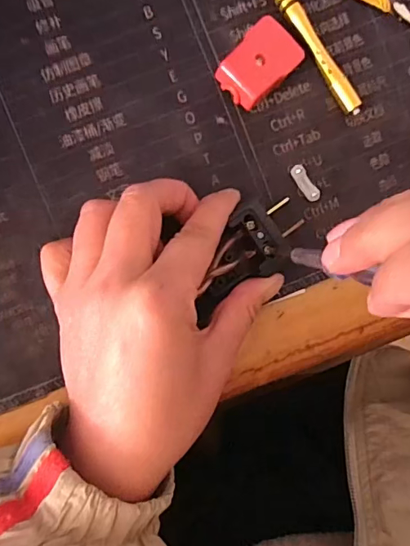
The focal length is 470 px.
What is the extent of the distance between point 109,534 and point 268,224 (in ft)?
0.519

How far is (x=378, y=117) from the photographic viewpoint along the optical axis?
10.33 inches

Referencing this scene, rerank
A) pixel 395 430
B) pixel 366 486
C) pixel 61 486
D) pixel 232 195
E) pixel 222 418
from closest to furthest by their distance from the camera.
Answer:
pixel 61 486 < pixel 232 195 < pixel 366 486 < pixel 395 430 < pixel 222 418

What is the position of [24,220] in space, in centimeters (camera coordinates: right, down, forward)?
(-9.3, -2.7, 24.1)

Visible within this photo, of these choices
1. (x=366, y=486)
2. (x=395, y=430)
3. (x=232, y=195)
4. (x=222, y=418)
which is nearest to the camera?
(x=232, y=195)

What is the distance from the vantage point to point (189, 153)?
0.831 feet

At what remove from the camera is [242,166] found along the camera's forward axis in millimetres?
255

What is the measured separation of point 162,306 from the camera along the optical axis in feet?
0.598

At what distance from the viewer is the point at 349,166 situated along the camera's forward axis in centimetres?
26.1

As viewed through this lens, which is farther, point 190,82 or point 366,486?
point 366,486

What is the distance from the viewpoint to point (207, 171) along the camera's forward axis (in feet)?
0.830

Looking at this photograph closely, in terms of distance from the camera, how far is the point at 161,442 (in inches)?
7.61

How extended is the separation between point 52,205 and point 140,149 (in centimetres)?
5.5

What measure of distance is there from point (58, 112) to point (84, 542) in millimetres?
206

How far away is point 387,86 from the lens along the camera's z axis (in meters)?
0.263

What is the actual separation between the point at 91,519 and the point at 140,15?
24.5cm

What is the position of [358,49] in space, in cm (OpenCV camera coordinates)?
(8.1, -11.8, 26.2)

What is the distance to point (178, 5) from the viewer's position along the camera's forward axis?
256mm

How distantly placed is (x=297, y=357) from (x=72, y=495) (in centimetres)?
14.0

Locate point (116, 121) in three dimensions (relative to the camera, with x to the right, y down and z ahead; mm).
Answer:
(-47, -79, 250)

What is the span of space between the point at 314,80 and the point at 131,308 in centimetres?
16.2

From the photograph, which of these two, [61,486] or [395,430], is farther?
[395,430]

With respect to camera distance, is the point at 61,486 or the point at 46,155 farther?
the point at 46,155
